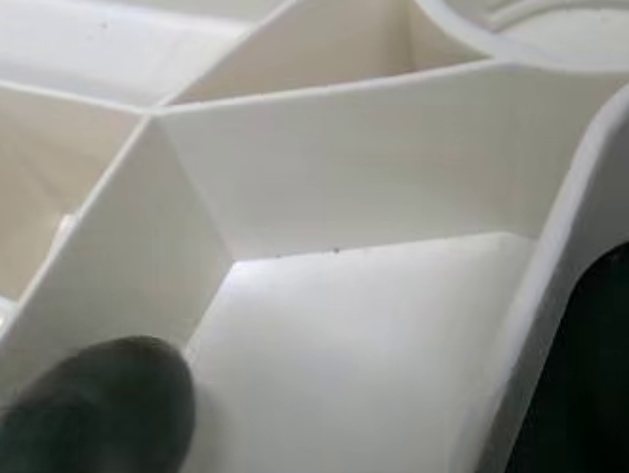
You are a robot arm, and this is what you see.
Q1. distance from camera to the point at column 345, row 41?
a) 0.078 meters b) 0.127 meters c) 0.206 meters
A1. b) 0.127 meters

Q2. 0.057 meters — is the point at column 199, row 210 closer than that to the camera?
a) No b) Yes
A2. a) No

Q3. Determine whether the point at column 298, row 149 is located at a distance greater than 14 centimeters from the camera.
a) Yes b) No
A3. b) No

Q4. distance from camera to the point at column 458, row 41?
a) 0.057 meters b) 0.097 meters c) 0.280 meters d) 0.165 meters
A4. b) 0.097 meters

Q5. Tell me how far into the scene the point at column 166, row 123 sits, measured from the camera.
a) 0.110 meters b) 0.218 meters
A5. a) 0.110 meters

